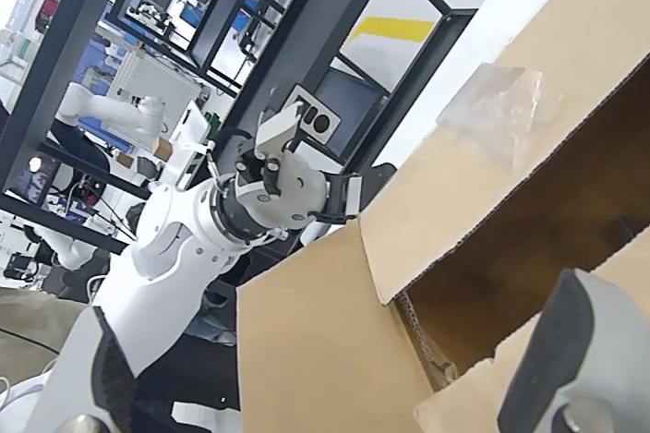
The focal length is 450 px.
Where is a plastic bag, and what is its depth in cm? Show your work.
Location: (499, 106)
Opposite edges: (478, 149), (528, 69)
Apparent size = √((528 - 478)² + (149 - 69)²) = 94 px
Actual size ≈ 5.4 cm
Depth = focal length × actual size / apparent size = 450 × 5.4 / 94 = 25.9 cm
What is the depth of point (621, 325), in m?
0.083
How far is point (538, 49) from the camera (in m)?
0.259
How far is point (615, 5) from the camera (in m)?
0.222
